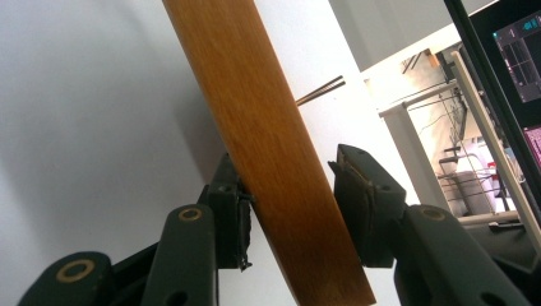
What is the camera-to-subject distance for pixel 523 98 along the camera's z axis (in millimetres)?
1278

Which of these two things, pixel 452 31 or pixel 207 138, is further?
pixel 452 31

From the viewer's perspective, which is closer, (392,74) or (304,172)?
(304,172)

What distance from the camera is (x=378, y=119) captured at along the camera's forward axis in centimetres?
43.2

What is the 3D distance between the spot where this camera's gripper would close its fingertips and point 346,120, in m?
0.252

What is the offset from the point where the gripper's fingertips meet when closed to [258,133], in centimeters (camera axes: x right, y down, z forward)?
(-1.2, -1.2, -3.0)

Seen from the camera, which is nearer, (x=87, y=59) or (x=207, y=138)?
(x=87, y=59)

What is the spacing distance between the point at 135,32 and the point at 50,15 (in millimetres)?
42

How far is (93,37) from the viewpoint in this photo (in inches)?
5.77

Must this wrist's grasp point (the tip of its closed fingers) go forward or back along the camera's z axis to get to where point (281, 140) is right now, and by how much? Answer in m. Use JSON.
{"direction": "back", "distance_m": 0.030}

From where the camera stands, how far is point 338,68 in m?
0.380

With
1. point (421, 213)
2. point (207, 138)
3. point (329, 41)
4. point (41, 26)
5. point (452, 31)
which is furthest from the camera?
point (452, 31)

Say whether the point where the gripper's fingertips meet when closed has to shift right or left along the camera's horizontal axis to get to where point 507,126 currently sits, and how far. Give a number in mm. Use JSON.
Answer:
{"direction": "right", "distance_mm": 705}

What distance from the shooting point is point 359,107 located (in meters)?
0.388

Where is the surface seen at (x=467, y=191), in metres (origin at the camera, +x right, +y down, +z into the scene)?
(2.052, 0.408, 2.859)

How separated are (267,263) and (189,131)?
100 mm

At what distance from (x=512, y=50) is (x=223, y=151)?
1.627 metres

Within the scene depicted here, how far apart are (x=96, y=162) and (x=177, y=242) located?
93mm

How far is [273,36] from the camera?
0.281m

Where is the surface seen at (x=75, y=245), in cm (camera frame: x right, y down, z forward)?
(-8.1, 3.9, 11.5)

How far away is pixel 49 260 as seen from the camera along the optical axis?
0.107 m

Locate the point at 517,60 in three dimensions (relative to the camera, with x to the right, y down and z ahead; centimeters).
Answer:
(112.7, -42.0, 125.7)

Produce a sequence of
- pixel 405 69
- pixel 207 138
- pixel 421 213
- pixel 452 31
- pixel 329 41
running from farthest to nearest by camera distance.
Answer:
pixel 405 69, pixel 452 31, pixel 329 41, pixel 207 138, pixel 421 213

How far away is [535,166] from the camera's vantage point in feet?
2.649

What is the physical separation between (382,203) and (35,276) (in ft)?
0.414

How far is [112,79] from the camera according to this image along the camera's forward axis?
14.8 cm

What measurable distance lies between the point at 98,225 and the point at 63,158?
3.3cm
